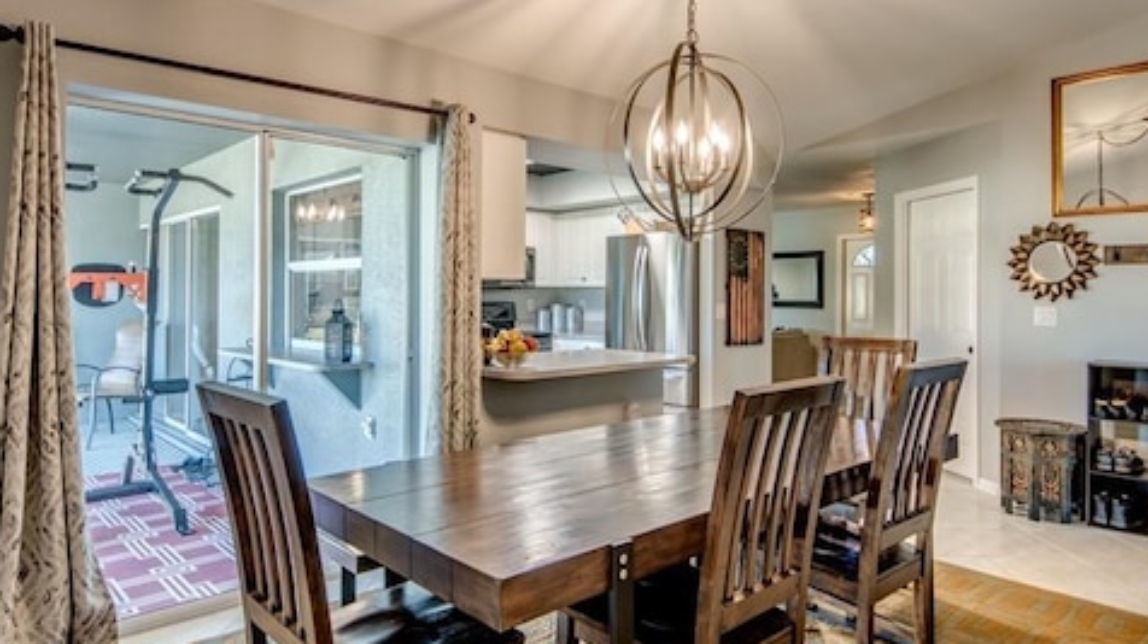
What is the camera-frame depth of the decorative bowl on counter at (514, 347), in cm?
392.6
